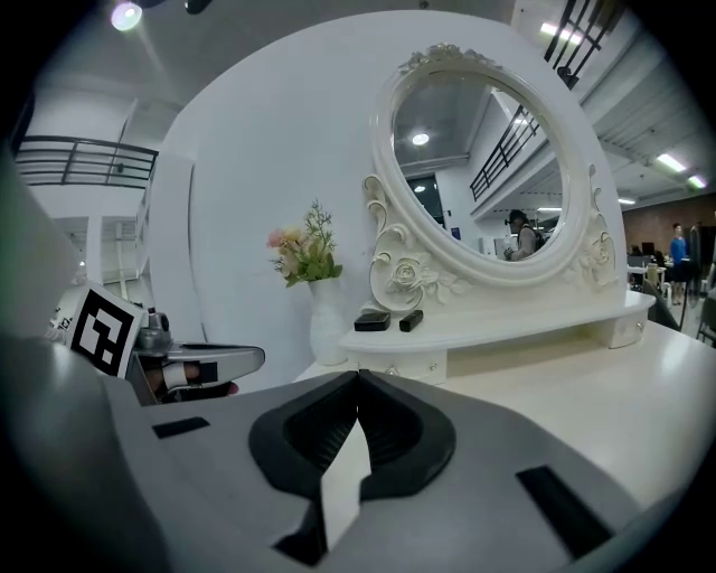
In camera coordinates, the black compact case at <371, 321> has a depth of thirty-one centimetres.
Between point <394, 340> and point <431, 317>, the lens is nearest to point <394, 340>.
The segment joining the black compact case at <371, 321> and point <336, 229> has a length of twenty-six centimetres.
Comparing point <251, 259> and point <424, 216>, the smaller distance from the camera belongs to point <424, 216>.
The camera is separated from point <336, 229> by forty-three centimetres.
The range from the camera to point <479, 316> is thirty centimetres.
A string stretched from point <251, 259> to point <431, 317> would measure sixty centimetres.
